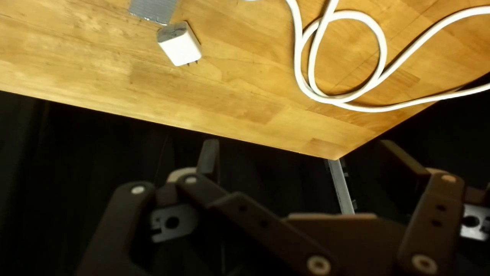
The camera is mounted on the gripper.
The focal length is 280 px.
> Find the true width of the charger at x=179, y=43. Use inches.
~1.7 inches
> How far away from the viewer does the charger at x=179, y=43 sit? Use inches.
~13.8 inches
